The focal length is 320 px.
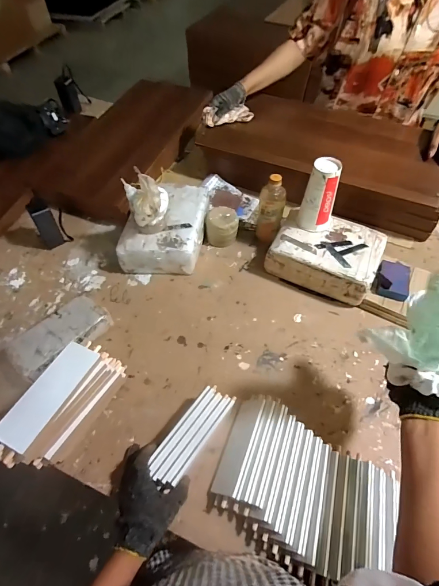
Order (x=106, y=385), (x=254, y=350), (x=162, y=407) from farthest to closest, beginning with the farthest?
(x=254, y=350), (x=162, y=407), (x=106, y=385)

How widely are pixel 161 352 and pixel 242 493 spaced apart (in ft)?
1.098

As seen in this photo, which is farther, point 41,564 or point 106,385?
point 41,564

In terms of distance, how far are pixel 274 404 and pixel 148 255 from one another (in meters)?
0.467

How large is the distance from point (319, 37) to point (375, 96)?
0.262 m

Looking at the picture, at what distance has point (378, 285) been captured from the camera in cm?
80.7

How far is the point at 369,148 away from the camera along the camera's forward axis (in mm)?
1033

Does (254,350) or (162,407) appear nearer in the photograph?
(162,407)

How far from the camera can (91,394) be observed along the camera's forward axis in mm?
571

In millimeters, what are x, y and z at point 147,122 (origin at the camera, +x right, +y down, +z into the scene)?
(-250, -593, 1129)

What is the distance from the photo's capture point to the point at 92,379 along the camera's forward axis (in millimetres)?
552

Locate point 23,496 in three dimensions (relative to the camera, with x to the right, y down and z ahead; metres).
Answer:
(-0.785, 0.816, 1.297)

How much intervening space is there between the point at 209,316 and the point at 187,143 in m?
0.714

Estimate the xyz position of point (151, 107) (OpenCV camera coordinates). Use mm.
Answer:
(-244, -665, 1167)

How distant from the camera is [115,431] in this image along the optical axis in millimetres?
638

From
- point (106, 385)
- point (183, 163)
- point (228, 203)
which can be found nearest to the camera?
point (106, 385)

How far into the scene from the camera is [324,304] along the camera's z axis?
2.757 ft

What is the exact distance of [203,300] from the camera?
2.728 feet

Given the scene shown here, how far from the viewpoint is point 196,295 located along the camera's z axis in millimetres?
839

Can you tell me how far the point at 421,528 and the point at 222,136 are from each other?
1.029 metres

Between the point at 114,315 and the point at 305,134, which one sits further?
the point at 305,134

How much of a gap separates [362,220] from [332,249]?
0.260m

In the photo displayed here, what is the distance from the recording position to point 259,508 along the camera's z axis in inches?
20.54
